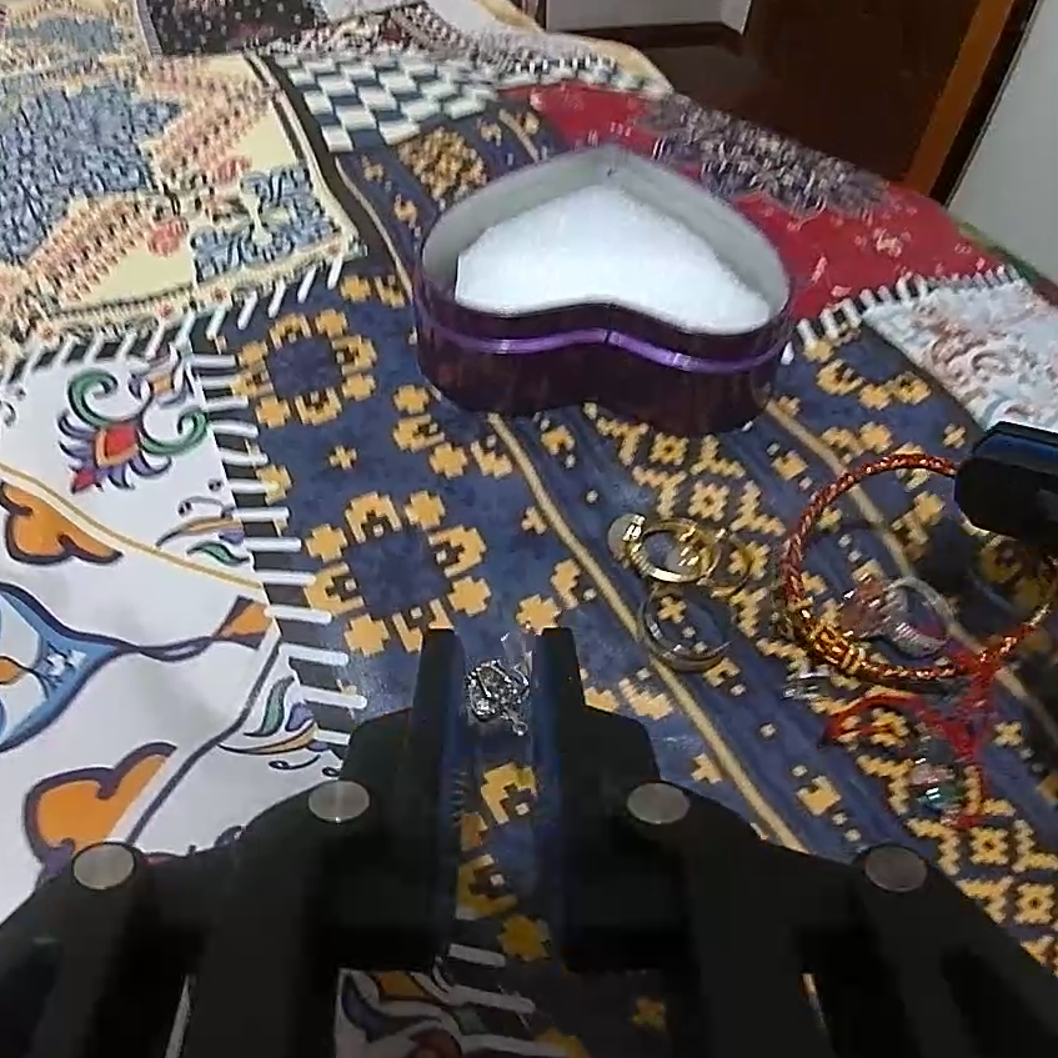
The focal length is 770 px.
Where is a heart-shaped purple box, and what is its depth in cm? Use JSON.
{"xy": [685, 381], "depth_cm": 18.5}
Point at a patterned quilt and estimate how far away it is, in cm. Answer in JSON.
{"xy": [39, 499], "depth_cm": 17.2}
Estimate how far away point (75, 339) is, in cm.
20.7
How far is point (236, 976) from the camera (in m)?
0.053
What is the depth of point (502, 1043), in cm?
9.5
